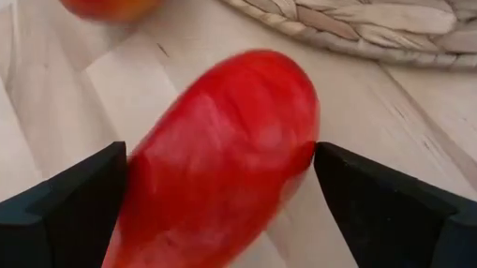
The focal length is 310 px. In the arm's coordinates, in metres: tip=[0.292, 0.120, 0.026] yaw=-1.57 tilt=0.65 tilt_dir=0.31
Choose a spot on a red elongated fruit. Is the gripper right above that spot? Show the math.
Red elongated fruit: at (218, 166)
Where the gripper would land: (226, 154)
Gap right in the image ≈ 0.000 m
Gap up in the image ≈ -0.005 m
Image right, in the arm's axes = (cos(yaw), sin(yaw)) = (cos(-1.57), sin(-1.57)) = (0.001, -1.000)
Image up, in the arm's axes = (-sin(yaw), cos(yaw)) = (1.000, 0.001)
Move = gap right × image right + gap up × image up = 0.000 × (0.001, -1.000) + (-0.005) × (1.000, 0.001) = (-0.005, 0.000) m
New position = tip + move = (0.292, 0.120) + (-0.005, 0.000) = (0.287, 0.120) m
Length of the move = √((-0.005)² + 0.000²) = 0.005 m
Lined up (within 0.02 m)? 0.005 < 0.02, so yes
